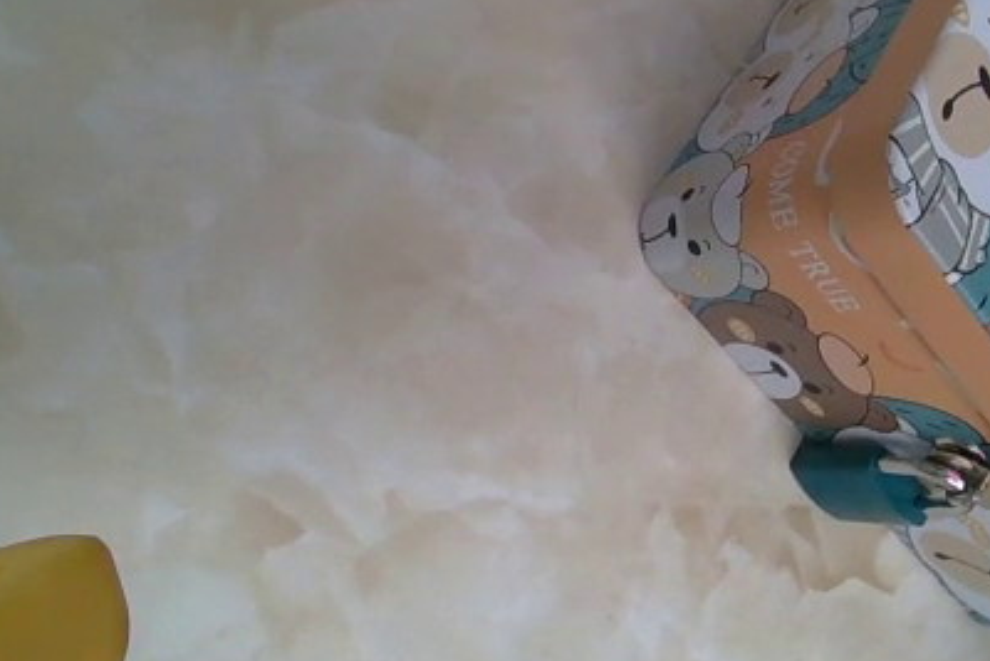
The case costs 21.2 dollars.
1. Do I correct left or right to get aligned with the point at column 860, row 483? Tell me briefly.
The point at column 860, row 483? right.
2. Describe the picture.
An orange case decorated with cartoon bears sits on a pale marbled surface, with part of a yellow object at the lower left.
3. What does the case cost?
The case costs 21.2 dollars.
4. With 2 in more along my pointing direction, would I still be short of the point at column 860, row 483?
yes
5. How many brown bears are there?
There is one brown bear.
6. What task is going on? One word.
Unclear
